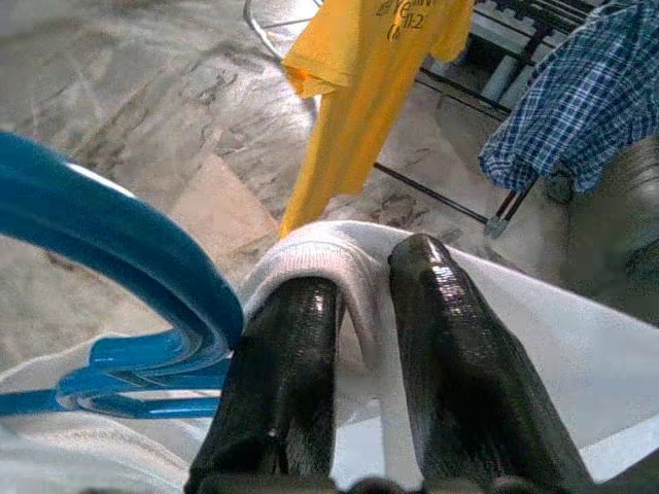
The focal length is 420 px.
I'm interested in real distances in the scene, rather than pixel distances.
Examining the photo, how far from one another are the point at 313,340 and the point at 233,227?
1039 millimetres

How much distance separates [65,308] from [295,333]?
3.211 feet

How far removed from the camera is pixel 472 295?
0.07m

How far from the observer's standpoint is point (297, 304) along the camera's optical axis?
68 millimetres

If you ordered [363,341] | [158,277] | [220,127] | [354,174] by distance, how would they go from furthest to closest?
1. [220,127]
2. [354,174]
3. [363,341]
4. [158,277]

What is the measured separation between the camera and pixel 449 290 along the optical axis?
0.07 m

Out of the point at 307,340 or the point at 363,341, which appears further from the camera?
the point at 363,341

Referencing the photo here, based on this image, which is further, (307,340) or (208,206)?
(208,206)

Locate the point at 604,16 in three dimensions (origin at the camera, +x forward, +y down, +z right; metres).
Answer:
(0.555, -0.303, 0.365)

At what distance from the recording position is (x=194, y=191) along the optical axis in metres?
1.11

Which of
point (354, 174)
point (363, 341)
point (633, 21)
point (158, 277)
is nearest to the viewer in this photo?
point (158, 277)

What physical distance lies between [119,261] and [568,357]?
108mm

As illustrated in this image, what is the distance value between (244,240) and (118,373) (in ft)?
3.19

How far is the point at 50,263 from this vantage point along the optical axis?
2.976 feet

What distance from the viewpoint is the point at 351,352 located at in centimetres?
8.9

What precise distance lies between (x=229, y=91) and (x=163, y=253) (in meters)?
1.49

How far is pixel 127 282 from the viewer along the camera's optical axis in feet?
0.20

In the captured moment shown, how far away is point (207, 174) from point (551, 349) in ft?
3.76

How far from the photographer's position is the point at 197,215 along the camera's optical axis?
3.493 feet

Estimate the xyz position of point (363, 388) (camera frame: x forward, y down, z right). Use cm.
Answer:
(9.5, 3.3, 0.8)

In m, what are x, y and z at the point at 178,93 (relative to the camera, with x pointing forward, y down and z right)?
(1.340, -0.487, -0.494)

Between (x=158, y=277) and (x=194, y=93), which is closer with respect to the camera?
(x=158, y=277)

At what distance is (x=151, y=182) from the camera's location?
109.2 cm
